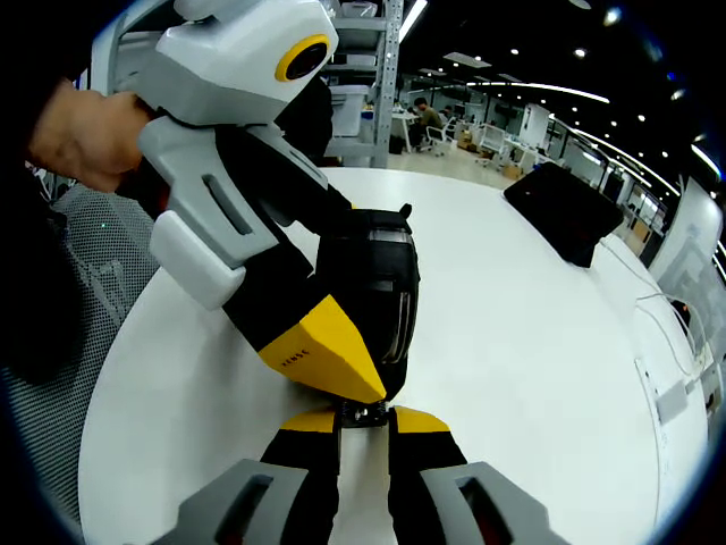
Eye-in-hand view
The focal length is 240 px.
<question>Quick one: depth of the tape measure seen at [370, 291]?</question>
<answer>8.8 centimeters</answer>
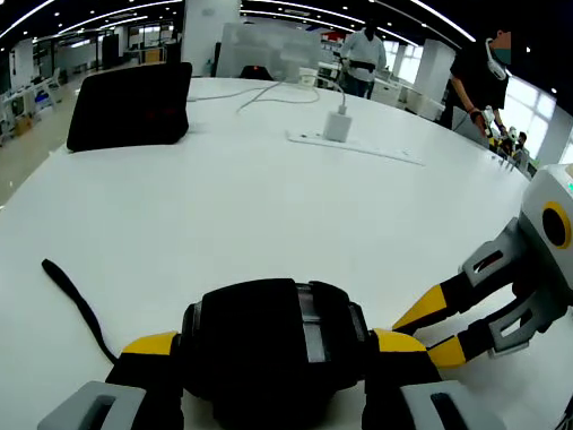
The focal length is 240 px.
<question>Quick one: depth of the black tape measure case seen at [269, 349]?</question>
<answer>7.1 centimeters</answer>
